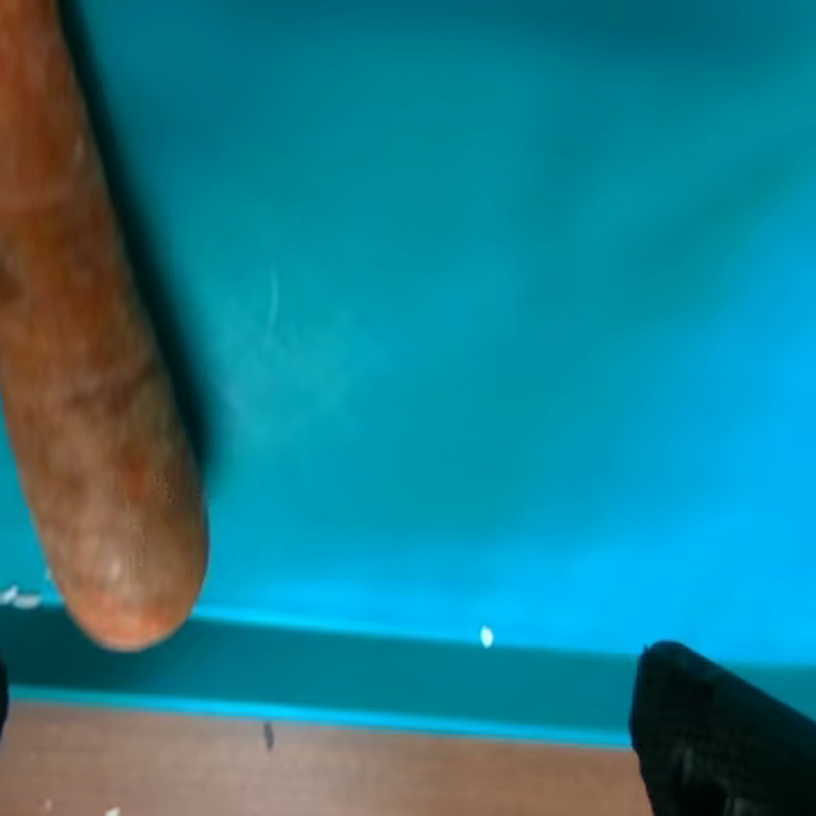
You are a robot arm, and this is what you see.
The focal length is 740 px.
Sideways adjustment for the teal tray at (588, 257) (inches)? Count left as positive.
-1.6
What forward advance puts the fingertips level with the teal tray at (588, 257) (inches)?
1.6
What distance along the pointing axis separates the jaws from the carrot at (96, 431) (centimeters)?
2.3
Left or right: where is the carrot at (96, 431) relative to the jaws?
left
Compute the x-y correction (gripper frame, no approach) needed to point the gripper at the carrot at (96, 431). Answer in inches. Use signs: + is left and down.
[1.2, -0.9]
